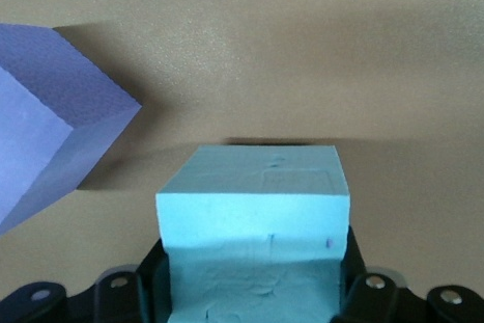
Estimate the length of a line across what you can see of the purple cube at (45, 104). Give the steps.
Real size ≈ 8.2 cm
Endpoints: (45, 28), (45, 208)
Apparent size = 208 - 28 = 180 px
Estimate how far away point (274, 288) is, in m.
0.131
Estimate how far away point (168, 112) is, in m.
0.200
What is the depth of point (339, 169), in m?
0.150
